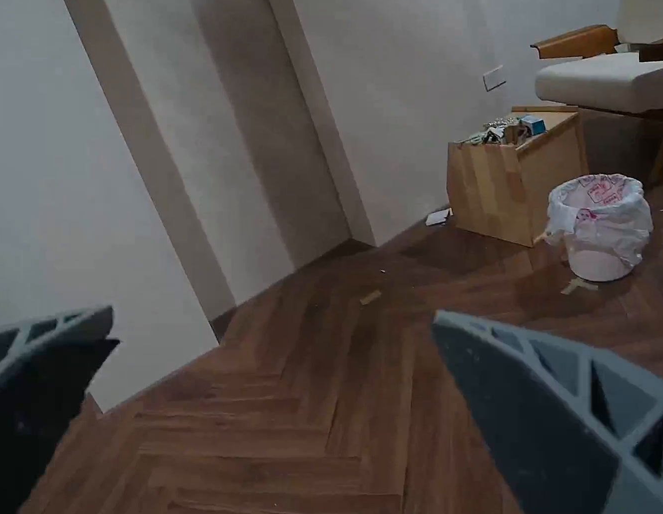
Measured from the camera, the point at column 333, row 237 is 7 ft away.
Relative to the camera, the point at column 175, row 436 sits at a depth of 5 ft.
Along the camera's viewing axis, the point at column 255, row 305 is 7 ft out.
